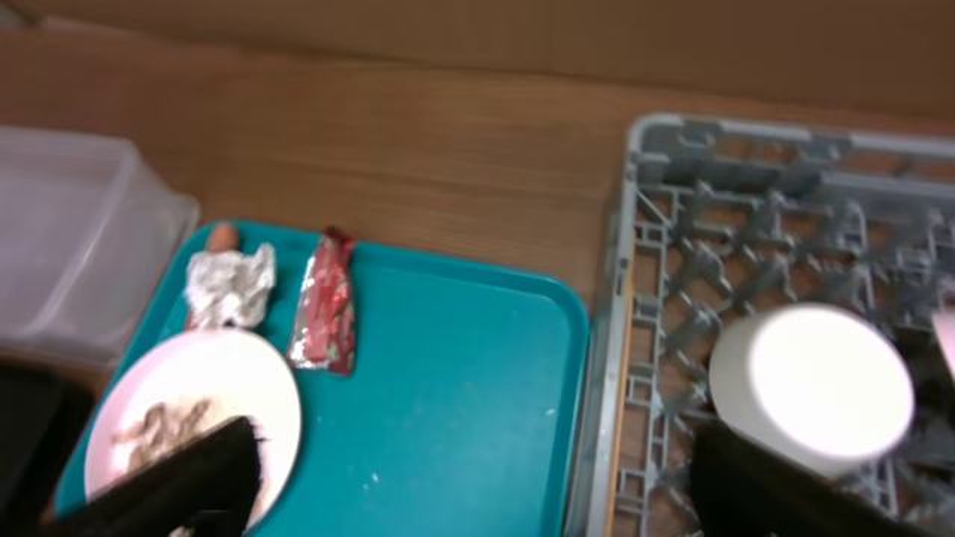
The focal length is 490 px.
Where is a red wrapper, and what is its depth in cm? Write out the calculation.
Location: (323, 337)
Edges: (320, 367), (344, 236)
Size in pixels = √((344 − 320)² + (367 − 236)²) = 133 px
Physical size ≈ 12.0 cm
Depth = focal length × physical size ÷ size in pixels = 490 × 12.0 ÷ 133 = 44.2 cm
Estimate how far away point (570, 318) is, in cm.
42.8
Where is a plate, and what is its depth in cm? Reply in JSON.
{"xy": [224, 366], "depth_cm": 43.0}
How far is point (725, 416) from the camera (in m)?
0.335
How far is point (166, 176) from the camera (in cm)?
54.9
